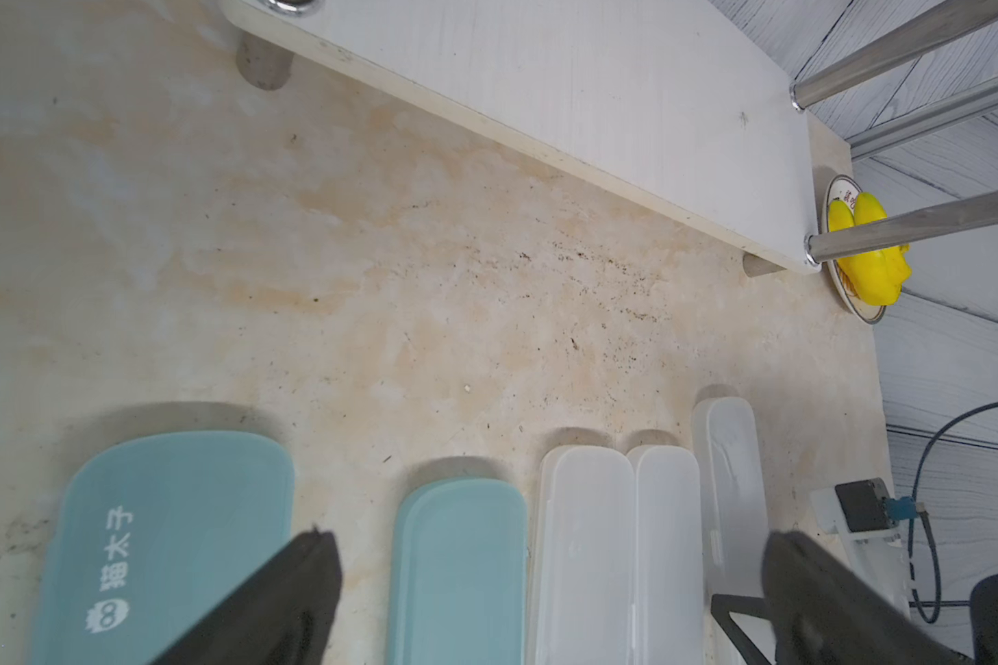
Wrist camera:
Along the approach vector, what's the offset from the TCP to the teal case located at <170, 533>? 0.054 m
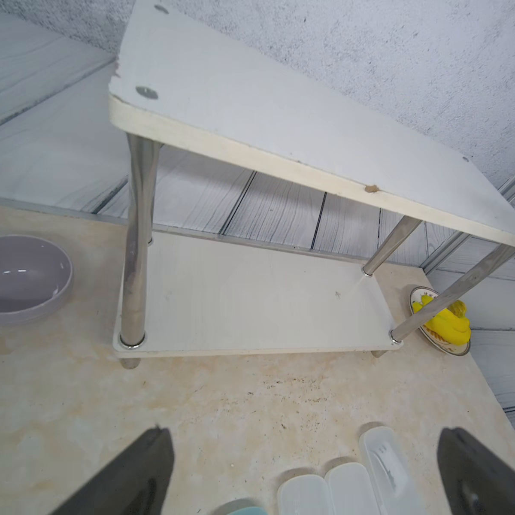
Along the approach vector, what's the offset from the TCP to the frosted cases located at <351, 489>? 0.186 m
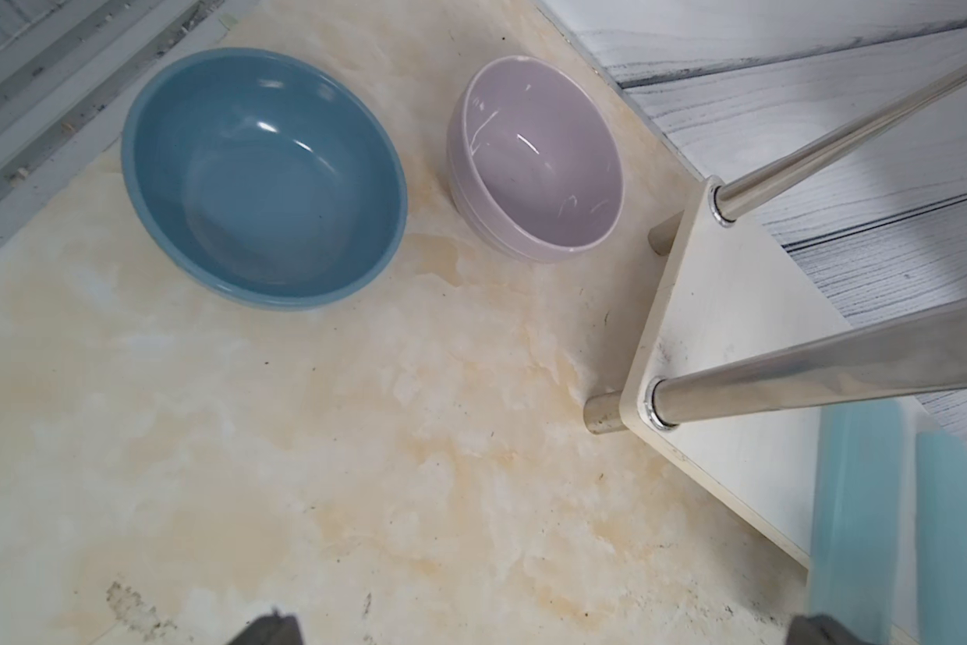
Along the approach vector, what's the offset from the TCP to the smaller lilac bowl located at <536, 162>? 0.297 m
